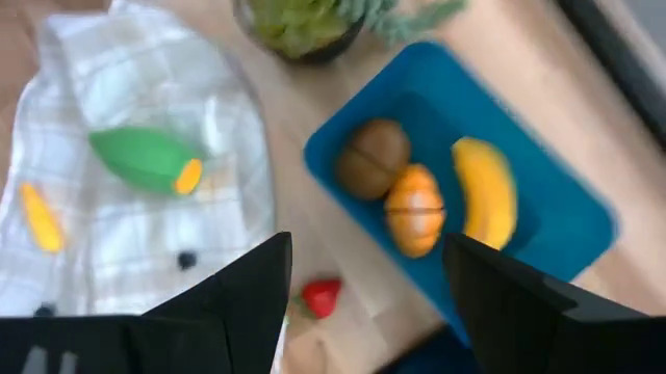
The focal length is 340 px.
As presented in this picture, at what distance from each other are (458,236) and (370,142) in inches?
6.11

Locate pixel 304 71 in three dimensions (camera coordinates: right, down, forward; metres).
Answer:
(-0.032, -0.105, 0.304)

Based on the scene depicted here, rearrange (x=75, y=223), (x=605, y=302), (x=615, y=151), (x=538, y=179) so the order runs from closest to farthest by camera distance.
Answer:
(x=605, y=302) → (x=538, y=179) → (x=615, y=151) → (x=75, y=223)

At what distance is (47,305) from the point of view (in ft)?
0.987

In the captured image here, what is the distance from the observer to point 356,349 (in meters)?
0.288

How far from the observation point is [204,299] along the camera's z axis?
0.064m

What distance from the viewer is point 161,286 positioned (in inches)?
11.03

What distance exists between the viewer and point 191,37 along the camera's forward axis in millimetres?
284

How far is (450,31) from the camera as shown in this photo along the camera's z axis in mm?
295

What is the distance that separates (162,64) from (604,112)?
1.234ft

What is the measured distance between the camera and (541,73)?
288mm

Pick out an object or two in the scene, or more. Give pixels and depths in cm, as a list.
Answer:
- yellow banana (486, 192): 25.4 cm

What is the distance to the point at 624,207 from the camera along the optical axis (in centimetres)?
27.8

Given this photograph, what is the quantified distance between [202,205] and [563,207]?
28.0 centimetres

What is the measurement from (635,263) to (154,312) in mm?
351

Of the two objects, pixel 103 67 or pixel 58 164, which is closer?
pixel 103 67

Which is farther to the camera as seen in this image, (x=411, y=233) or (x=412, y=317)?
(x=412, y=317)

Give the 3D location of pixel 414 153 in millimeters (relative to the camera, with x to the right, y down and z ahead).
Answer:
(64, -29, 292)
